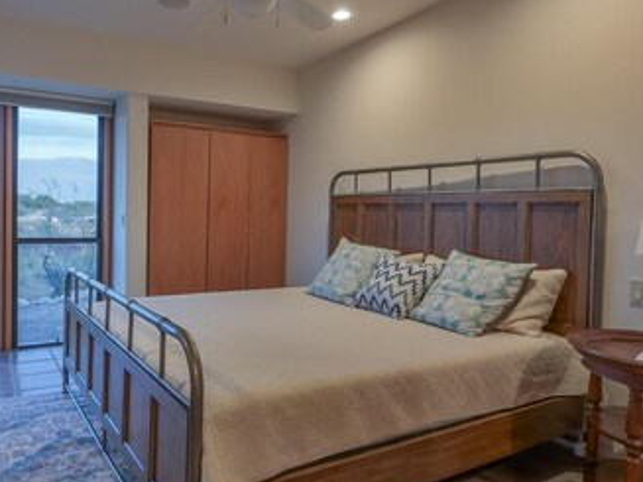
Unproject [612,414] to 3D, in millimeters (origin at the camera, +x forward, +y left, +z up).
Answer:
(2578, -1277, -782)

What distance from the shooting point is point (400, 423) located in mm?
2041

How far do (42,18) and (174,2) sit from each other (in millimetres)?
1069

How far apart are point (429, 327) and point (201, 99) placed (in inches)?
109

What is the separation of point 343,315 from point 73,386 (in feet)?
6.02

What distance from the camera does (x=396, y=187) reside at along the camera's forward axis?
3.94m

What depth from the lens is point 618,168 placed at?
9.22 ft

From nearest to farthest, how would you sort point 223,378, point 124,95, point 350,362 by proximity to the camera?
point 223,378 → point 350,362 → point 124,95

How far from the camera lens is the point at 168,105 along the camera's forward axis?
4.40 m

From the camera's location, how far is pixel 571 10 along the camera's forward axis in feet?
9.64

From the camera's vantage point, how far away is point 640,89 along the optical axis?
2.72 m

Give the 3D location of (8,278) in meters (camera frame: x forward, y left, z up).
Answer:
(3.95, 2.74, -0.33)

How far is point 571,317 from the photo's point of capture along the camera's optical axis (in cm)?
291

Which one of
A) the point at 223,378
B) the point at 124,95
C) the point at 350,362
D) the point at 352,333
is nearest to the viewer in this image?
the point at 223,378

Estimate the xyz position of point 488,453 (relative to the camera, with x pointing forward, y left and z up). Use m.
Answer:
(2.42, -0.71, -0.94)

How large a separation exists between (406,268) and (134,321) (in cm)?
169

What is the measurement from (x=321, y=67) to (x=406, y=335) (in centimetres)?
294

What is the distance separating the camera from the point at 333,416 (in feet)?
6.06

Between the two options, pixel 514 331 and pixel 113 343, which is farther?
pixel 514 331

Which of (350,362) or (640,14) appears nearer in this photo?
(350,362)

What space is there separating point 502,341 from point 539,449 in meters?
0.80

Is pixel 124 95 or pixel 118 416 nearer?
pixel 118 416

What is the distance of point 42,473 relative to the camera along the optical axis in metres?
2.21
